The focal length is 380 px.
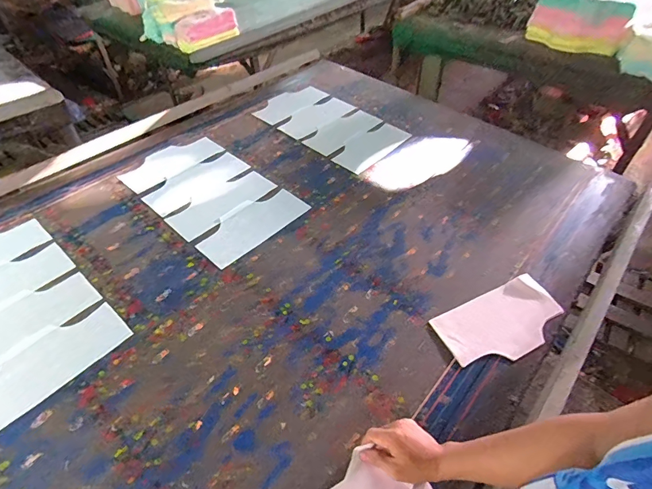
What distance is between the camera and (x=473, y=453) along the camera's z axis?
1.778 ft

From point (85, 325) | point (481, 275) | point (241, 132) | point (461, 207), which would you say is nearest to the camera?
point (85, 325)

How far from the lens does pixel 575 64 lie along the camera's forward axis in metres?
1.678

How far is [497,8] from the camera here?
166.3cm

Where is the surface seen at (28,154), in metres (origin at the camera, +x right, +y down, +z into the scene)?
(-1.101, -0.334, 1.422)

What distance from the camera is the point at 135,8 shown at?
84.00 inches

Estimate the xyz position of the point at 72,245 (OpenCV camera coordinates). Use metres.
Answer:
(-0.580, 0.002, 0.879)

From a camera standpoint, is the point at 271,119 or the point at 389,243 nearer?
the point at 389,243

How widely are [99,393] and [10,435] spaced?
0.136 meters

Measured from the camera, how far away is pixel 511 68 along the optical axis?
1847 millimetres

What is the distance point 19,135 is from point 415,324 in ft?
4.952

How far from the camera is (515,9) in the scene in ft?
5.385

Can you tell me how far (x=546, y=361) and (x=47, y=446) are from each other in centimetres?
87.7

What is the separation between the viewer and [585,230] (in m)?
0.973

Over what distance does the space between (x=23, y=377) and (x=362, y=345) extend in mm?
609

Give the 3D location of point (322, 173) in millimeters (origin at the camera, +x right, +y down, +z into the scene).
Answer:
(-9, -201, 1082)

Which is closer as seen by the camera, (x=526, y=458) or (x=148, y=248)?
(x=526, y=458)

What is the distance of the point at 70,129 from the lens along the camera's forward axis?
1.462m

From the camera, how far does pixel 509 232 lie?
946mm

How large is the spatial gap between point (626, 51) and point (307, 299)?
148.9 centimetres

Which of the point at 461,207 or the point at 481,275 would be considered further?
the point at 461,207

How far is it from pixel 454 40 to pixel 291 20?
2.892ft

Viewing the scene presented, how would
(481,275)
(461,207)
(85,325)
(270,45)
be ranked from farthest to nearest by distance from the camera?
(270,45) > (461,207) > (481,275) > (85,325)
